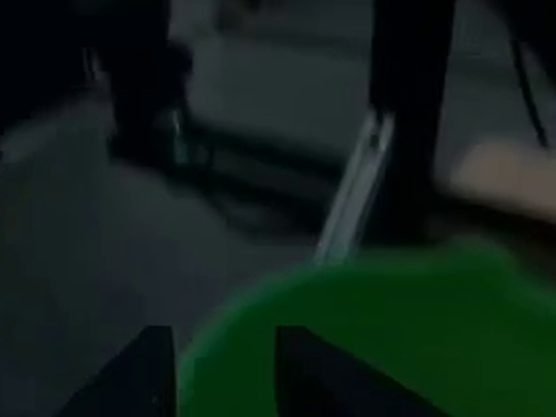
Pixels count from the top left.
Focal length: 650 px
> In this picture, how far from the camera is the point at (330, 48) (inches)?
about 112.5 in
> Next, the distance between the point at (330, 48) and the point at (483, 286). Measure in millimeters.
about 2692 mm
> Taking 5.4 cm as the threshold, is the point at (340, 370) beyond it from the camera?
yes
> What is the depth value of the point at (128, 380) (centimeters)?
about 7.9 cm
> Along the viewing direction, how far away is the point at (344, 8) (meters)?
about 3.209 m
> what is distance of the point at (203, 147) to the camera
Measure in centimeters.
about 58.2 cm
